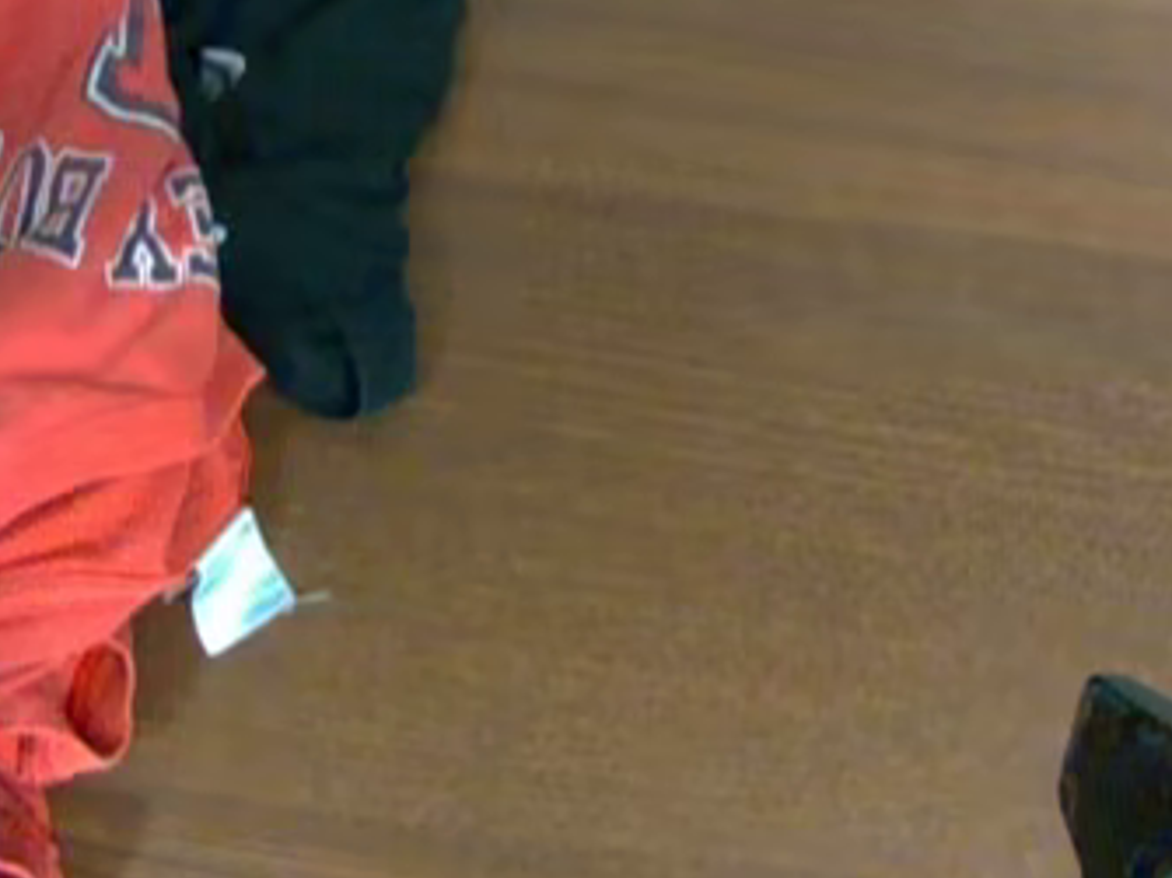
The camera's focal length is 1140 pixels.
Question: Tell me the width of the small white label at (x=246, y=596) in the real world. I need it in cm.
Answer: 2.8 centimeters.

